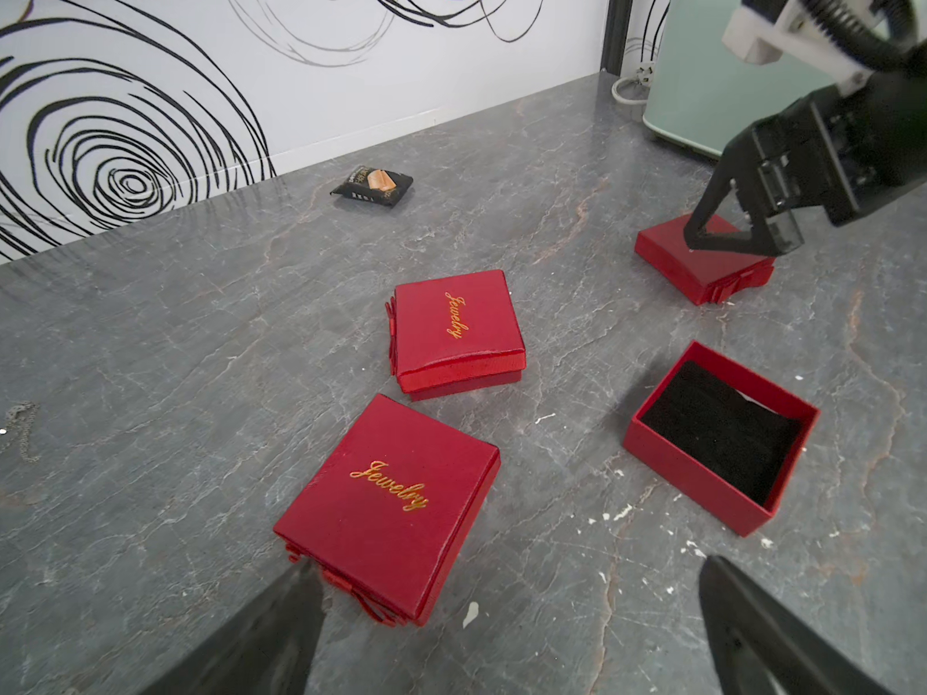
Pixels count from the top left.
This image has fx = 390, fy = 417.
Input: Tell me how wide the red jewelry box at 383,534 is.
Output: The red jewelry box at 383,534: about 85 mm.
